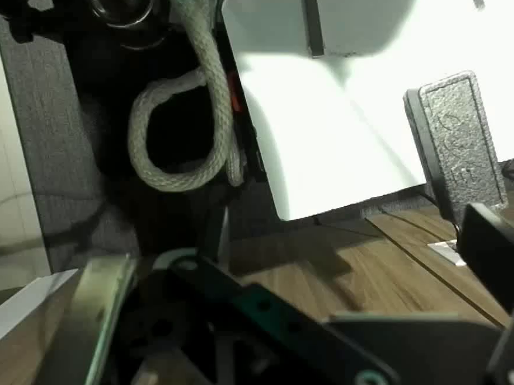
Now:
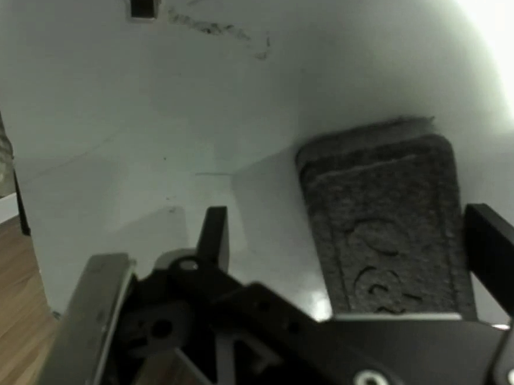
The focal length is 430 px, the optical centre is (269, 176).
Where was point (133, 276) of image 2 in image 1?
on the gripper
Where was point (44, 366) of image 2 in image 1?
on the gripper
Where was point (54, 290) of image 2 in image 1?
[283, 204]
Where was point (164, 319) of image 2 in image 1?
on the gripper
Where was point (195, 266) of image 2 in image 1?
on the gripper
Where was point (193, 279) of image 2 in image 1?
on the gripper
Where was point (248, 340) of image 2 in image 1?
on the gripper
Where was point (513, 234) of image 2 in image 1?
on the gripper
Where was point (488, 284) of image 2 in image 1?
on the gripper
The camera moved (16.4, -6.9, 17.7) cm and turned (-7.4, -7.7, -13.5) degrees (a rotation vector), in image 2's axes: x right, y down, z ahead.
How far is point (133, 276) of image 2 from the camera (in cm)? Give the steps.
In image 1: it moves with the camera, so can't triangulate
Depth by eye ≈ 10.8 cm
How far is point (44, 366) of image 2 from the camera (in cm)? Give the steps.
In image 1: it moves with the camera, so can't triangulate
Depth by eye ≈ 8.0 cm
